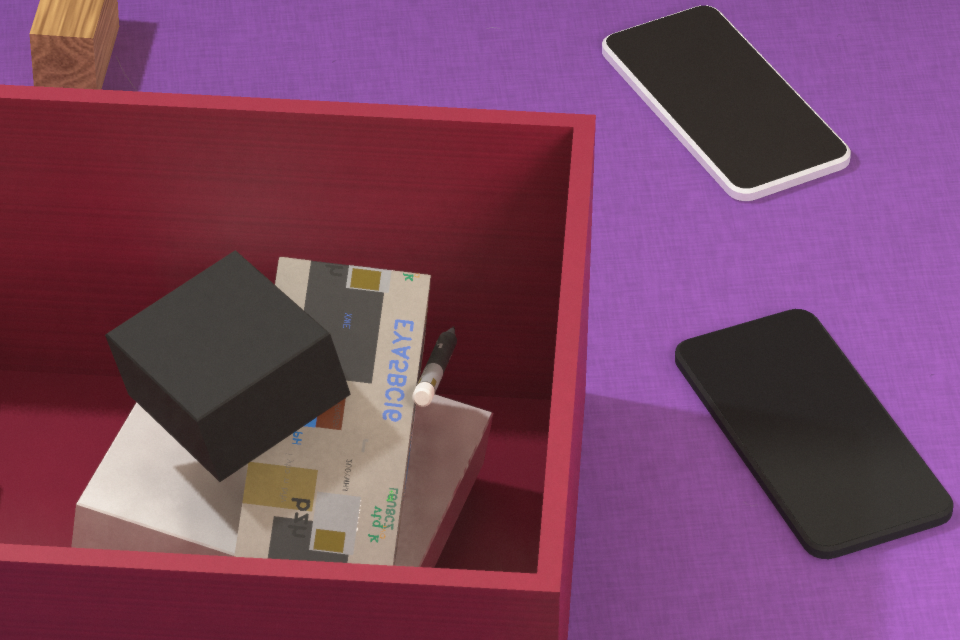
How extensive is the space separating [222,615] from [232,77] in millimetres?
552

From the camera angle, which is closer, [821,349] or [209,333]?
[209,333]

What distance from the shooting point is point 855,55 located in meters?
2.08

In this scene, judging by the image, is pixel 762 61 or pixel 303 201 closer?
pixel 303 201

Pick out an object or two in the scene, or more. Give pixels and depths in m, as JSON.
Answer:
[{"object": "phone", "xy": [813, 434], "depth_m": 1.845}, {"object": "block", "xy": [73, 42], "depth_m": 2.015}]

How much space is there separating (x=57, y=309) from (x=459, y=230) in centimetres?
19.9

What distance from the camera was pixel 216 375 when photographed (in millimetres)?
1665

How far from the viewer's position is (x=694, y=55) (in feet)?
6.76

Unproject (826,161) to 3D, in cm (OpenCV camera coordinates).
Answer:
(17.6, -8.1, 199.6)

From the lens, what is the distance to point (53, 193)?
1805mm

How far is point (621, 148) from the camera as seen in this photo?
2.02 metres

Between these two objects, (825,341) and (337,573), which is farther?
(825,341)

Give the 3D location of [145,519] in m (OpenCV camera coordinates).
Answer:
(-0.146, 0.087, 1.711)

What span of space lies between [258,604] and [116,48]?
586 mm

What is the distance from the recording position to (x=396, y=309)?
1.72m

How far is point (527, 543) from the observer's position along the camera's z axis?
179.7cm

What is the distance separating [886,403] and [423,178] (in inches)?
10.20

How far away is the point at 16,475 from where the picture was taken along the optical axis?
5.994 ft
